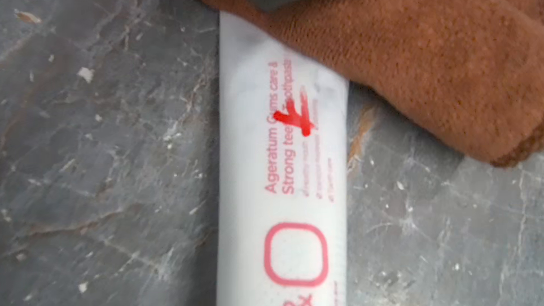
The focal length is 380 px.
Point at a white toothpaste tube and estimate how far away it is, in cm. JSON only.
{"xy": [280, 220], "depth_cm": 9.1}
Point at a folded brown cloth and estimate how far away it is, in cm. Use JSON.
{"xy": [407, 31], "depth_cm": 11.0}
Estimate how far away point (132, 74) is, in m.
0.118
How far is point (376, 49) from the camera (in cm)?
11.2
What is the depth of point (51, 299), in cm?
9.5
